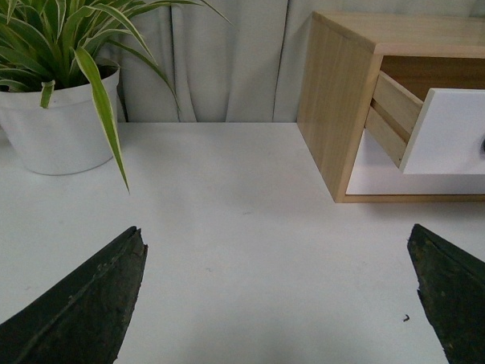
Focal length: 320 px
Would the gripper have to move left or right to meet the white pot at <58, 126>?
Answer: left
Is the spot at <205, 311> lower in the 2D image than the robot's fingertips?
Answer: yes
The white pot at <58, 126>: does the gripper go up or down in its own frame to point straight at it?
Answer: down
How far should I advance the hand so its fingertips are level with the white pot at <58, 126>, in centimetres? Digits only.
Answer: 31.1
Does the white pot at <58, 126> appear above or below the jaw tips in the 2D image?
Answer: above
